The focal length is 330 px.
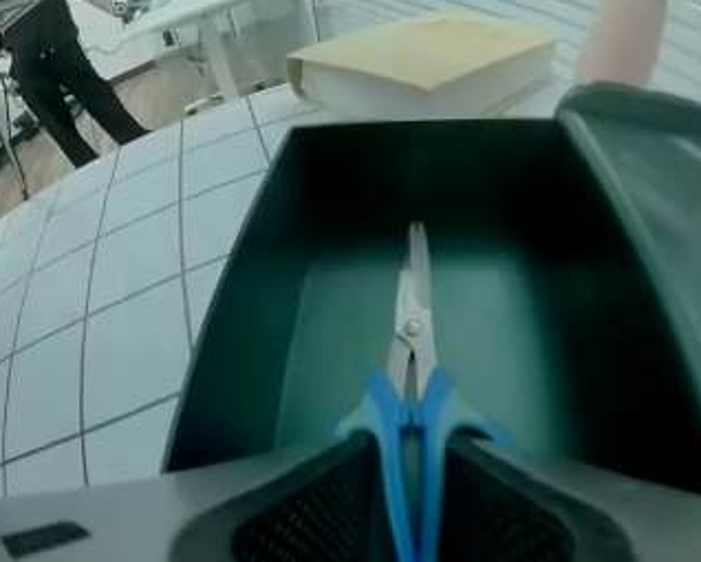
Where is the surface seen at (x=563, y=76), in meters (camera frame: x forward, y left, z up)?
(0.262, -0.212, 0.214)

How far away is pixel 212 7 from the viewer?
2.423 feet

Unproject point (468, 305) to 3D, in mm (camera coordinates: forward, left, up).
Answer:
(141, -52, -11)

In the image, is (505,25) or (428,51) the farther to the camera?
(505,25)

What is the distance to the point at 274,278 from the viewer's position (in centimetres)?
13.4

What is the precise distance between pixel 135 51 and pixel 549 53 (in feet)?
8.144

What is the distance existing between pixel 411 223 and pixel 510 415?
0.339 feet

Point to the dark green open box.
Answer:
(243, 336)

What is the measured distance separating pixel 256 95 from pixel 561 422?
1.101ft

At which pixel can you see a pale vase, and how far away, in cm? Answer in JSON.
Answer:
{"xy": [618, 27], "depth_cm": 13.6}

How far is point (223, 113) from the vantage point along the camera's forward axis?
0.275 metres

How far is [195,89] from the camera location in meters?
1.464

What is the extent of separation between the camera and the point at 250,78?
4.695ft

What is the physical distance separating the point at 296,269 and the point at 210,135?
0.179 m

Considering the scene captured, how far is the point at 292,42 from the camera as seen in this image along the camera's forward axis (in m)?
0.929

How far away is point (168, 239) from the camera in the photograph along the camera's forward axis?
19.3cm

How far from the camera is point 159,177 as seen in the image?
0.233 meters

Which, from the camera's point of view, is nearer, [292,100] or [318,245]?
[318,245]

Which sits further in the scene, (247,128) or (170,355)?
(247,128)
